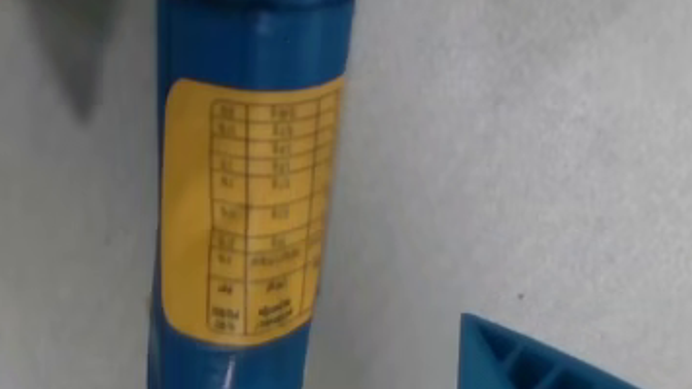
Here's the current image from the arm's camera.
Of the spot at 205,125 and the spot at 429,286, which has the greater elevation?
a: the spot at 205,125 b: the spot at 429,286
a
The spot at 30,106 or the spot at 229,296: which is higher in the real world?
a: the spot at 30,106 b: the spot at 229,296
b
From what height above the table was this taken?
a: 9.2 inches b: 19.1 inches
a
